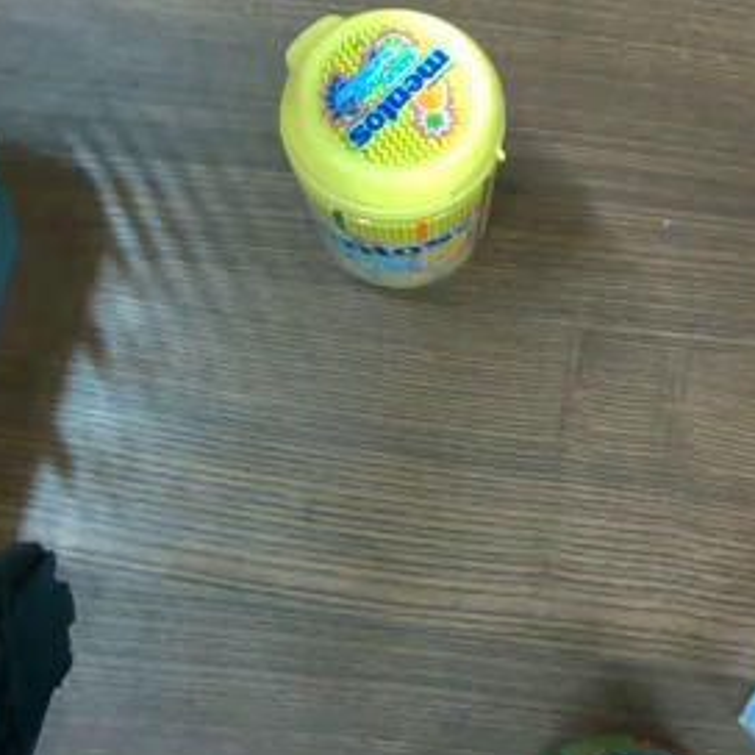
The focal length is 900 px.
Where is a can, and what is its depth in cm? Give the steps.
Location: (389, 92)
Opposite edges: (284, 148), (501, 148)
Size in the image = 501 − 284 = 217 px
True size ≈ 5.4 cm
Distance = focal length × true size ÷ size in the image = 900 × 5.4 ÷ 217 = 22.4 cm
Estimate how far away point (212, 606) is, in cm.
27.4
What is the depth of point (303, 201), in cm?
31.1
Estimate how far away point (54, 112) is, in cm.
31.2
